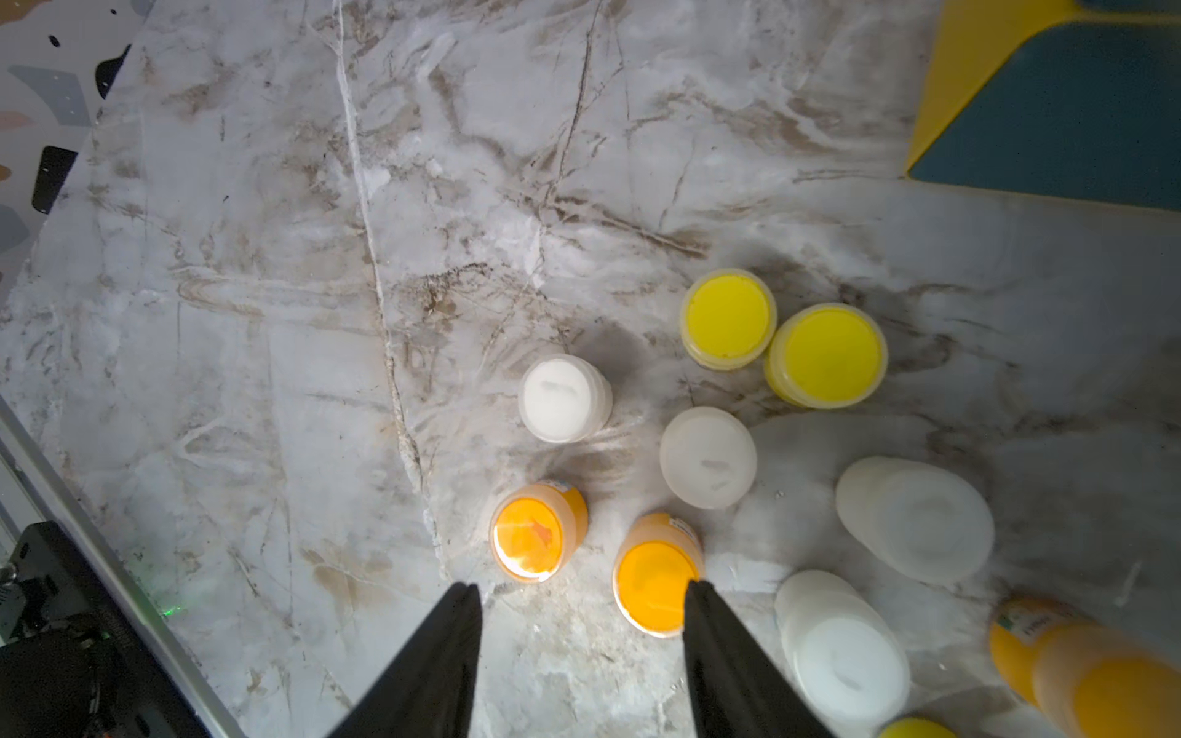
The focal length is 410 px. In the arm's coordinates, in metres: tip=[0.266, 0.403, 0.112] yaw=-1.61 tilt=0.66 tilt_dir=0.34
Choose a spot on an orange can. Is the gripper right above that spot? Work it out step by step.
Orange can: pixel (654, 576)
Spot straight below the gripper: (631, 536)
Error right in the image ≈ 0.009 m
Error up in the image ≈ -0.011 m
Image right, in the arm's axes = (cos(yaw), sin(yaw)) = (cos(-1.61), sin(-1.61)) = (-0.039, -0.999)
Image up, in the arm's axes = (-sin(yaw), cos(yaw)) = (0.999, -0.039)
Move = error right × image right + error up × image up = 0.009 × (-0.039, -0.999) + (-0.011) × (0.999, -0.039) = (-0.011, -0.009) m
New position = tip + move = (0.266, 0.403) + (-0.011, -0.009) = (0.255, 0.394) m
Length of the move = √((-0.011)² + (-0.009)²) = 0.014 m
Lined up (within 0.02 m)? 0.014 < 0.02, so yes
